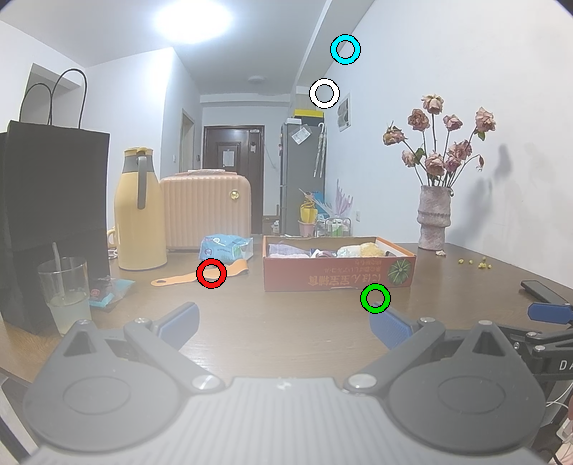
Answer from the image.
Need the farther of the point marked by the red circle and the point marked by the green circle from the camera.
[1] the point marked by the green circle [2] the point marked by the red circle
2
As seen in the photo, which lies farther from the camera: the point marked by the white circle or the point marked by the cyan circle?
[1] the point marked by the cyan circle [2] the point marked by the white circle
2
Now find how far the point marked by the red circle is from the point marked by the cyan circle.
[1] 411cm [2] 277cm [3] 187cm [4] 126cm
2
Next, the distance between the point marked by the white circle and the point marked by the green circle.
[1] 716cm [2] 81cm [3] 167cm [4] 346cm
4
